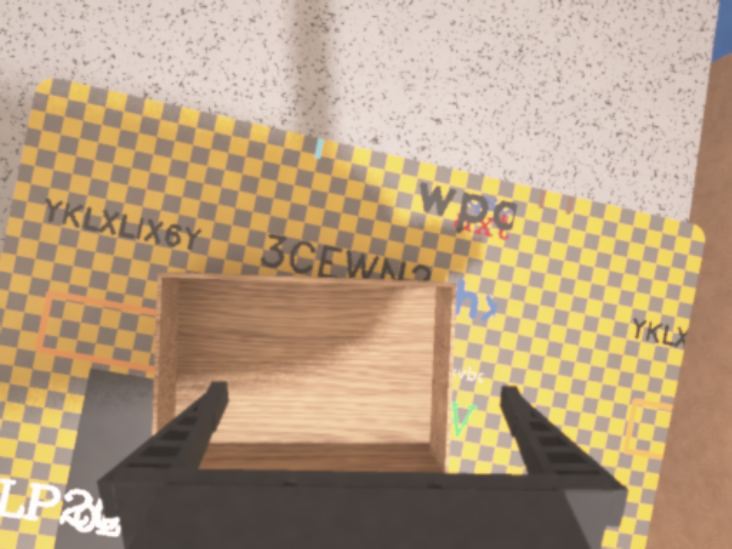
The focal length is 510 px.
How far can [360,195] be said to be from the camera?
338mm

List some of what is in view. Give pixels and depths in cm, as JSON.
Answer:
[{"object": "tray", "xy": [310, 369], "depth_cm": 33.3}]

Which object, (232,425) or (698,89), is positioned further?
(698,89)

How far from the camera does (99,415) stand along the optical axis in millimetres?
322

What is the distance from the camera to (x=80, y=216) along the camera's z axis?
319 millimetres

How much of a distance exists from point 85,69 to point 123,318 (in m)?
0.157

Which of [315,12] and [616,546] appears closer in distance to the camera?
[315,12]

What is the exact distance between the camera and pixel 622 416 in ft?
1.184

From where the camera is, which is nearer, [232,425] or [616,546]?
[232,425]

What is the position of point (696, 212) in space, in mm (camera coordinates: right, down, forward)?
(458, -86, 708)

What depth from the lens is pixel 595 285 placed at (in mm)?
357

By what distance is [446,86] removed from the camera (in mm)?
344

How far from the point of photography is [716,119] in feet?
2.279

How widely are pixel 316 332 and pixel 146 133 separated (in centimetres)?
16.6

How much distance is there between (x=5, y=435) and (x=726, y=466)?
0.723 metres

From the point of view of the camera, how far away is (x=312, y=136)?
13.19 inches

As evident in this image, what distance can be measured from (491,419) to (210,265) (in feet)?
0.704

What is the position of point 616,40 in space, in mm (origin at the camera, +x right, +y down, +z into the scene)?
(175, -163, 357)
